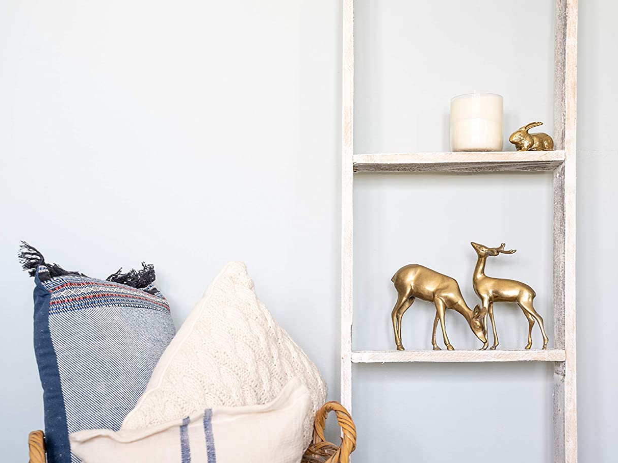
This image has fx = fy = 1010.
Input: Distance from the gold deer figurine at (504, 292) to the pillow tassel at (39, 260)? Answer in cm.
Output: 96
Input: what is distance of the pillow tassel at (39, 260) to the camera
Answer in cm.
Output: 197
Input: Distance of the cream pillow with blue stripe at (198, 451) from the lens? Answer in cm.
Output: 165
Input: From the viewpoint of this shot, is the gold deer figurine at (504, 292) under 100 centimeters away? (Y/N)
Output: N
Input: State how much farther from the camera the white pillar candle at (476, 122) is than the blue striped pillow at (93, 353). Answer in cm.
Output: 30
